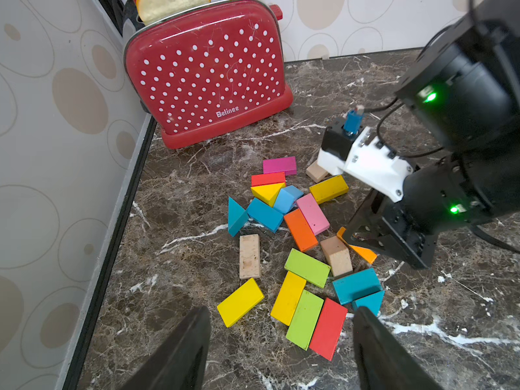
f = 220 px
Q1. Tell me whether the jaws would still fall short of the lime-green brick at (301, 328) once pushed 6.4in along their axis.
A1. no

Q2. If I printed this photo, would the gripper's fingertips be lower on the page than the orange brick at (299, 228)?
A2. yes

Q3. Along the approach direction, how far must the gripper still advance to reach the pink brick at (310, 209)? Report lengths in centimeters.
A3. roughly 24.1cm

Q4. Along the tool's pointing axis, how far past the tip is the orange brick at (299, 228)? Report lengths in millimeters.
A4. roughly 218mm

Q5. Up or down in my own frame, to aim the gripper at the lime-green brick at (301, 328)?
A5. down

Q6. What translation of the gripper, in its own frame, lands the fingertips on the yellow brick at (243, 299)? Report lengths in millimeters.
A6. 48mm to the left; 169mm down; 145mm forward

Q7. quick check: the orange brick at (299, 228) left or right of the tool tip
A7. right

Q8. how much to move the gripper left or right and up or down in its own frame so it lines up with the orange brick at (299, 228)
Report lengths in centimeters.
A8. 3.3cm to the right; 10.8cm down

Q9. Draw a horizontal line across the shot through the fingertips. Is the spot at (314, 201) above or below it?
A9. above

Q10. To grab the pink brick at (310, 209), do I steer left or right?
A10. right

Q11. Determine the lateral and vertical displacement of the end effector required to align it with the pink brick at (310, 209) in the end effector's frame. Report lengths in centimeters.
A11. 5.2cm to the right; 8.9cm down

